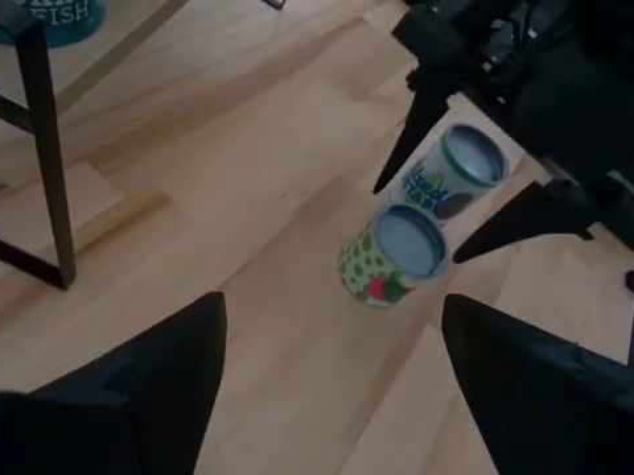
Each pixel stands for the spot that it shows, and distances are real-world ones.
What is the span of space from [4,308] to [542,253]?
48.6cm

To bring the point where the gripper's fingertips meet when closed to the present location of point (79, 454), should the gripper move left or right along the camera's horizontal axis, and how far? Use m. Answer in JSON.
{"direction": "left", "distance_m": 0.032}

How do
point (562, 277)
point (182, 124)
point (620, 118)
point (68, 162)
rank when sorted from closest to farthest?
point (620, 118), point (68, 162), point (182, 124), point (562, 277)

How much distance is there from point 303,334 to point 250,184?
13.2cm

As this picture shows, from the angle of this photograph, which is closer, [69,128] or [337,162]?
[69,128]

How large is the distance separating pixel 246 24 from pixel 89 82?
34.0cm

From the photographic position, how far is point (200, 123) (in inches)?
14.37

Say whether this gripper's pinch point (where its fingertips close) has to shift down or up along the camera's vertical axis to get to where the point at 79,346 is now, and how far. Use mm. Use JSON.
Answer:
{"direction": "down", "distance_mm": 44}

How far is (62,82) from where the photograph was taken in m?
0.15

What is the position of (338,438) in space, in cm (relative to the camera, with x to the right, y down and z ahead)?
(1.4, 13.3, 28.1)

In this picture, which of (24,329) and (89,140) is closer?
(24,329)

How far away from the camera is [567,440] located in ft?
0.22

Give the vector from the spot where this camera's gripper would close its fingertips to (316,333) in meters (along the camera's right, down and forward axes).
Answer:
(-0.007, 0.050, 0.203)

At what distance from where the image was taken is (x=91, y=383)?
0.194 feet

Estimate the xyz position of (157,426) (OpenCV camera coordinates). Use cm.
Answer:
(-2.5, 3.0, 6.5)

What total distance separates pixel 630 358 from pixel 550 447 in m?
0.48

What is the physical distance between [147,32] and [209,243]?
0.507 feet

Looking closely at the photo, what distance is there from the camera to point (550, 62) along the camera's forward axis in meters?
0.21

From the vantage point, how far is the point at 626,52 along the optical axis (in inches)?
7.98

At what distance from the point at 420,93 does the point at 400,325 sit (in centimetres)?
18.6

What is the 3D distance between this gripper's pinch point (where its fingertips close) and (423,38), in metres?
0.17

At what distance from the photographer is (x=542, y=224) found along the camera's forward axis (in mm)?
254

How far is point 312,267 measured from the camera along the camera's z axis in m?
0.34

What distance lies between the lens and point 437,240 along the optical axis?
1.084 ft

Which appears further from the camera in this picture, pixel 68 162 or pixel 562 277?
pixel 562 277

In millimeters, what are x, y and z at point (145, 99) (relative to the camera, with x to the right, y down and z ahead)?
(-144, -116, 354)

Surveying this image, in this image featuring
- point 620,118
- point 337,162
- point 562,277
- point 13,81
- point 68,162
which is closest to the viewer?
point 13,81
